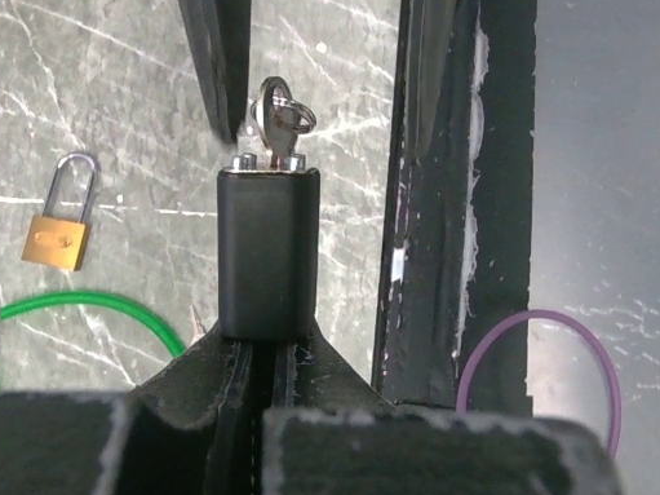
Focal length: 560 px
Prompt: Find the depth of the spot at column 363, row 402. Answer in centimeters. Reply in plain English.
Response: The distance from the camera to the spot at column 363, row 402 is 8 centimeters.

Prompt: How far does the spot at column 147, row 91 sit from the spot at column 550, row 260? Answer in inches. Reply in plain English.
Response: The actual distance between the spot at column 550, row 260 and the spot at column 147, row 91 is close to 16 inches.

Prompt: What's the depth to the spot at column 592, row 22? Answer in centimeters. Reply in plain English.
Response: Measured from the camera, the spot at column 592, row 22 is 52 centimeters away.

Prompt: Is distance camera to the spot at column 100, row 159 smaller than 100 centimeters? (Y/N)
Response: Y

